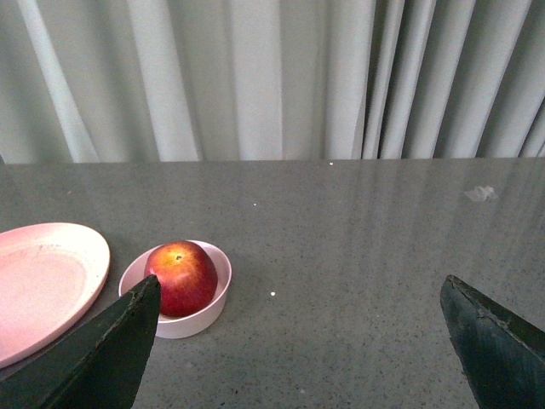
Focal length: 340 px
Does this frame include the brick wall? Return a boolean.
False
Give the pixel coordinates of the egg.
No egg in view.
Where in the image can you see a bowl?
(209, 314)
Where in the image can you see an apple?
(180, 276)
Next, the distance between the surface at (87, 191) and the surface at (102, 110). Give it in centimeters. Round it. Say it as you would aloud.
Seventeen centimetres.
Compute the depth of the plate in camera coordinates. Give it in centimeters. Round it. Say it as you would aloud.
Forty-two centimetres.
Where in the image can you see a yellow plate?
No yellow plate in view.
